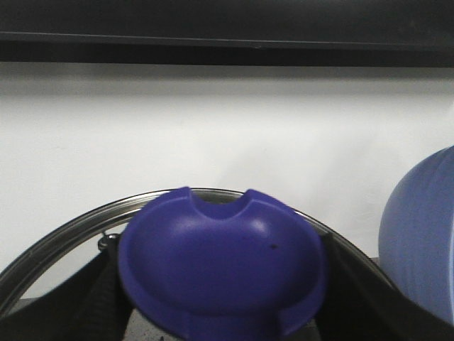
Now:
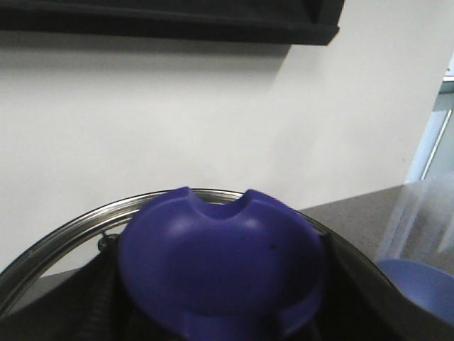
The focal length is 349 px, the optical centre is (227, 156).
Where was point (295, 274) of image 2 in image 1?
on the gripper
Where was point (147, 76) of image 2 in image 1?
[326, 103]
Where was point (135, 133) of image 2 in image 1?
[308, 155]
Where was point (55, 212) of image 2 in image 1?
hidden
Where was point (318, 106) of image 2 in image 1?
out of view
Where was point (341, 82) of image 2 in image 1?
out of view
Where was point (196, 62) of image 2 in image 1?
[373, 89]
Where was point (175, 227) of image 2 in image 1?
moved
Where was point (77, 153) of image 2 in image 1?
[259, 170]
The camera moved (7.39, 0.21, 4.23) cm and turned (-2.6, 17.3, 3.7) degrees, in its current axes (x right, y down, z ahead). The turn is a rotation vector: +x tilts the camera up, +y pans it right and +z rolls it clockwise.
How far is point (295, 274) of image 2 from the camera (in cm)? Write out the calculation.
In image 1: it moves with the camera, so can't triangulate
Depth ~ 10.8 cm
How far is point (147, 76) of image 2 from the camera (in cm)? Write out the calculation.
In image 1: (326, 103)
Lens distortion: small
With the camera's turn undone = (326, 103) rotated by (2.6, -17.3, -3.7) degrees = (214, 86)
Parallax in x = 214 - 147 = 67 px
Pixels from centre = 214 - 227 = -13 px
Depth = (focal length * move right - pixels from centre * move ahead) / parallax = (349 * 7.39 - (-13) * 4.23) / 67 = (2579.11 - (-54.99)) / 67 = 2634.1 / 67 = 39.3 cm
